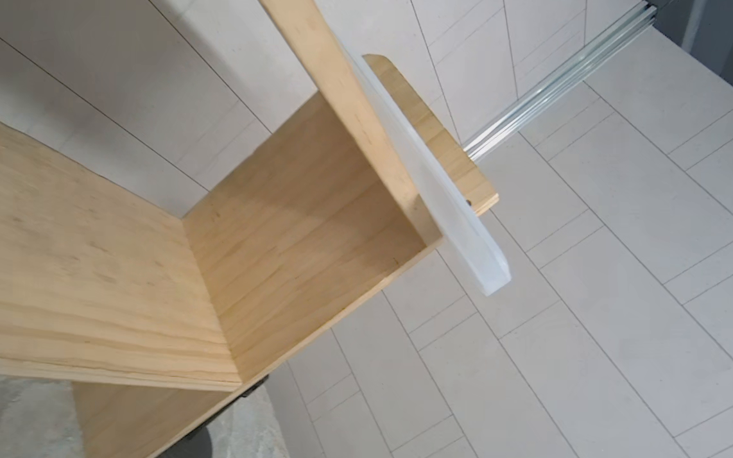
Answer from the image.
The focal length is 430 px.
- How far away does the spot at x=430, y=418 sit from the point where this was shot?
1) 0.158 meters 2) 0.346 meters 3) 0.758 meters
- 3) 0.758 meters
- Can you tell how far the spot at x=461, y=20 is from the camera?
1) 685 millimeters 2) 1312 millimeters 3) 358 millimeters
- 1) 685 millimeters
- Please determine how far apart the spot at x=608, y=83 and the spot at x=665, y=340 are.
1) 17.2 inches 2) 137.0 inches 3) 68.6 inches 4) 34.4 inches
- 1) 17.2 inches
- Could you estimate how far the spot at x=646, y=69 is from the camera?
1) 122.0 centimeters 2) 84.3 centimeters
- 2) 84.3 centimeters
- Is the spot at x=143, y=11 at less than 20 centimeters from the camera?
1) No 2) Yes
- 1) No
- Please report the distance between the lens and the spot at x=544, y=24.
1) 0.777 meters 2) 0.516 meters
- 1) 0.777 meters
